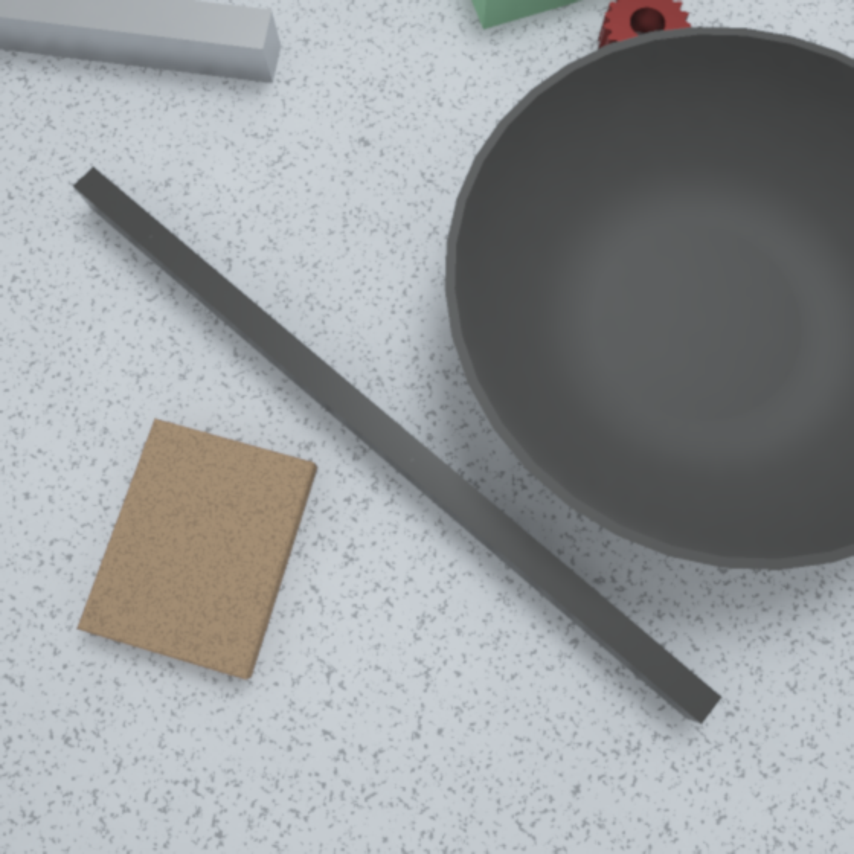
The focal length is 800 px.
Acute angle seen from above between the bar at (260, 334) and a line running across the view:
41°
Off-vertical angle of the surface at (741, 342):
90°
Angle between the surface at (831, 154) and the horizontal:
45°
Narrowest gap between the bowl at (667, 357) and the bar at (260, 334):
0.8 inches
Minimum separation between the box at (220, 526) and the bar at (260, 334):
0.6 inches
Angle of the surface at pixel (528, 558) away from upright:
90°
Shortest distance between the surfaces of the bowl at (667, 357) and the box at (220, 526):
2.3 inches
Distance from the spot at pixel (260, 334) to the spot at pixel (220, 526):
2.4 inches
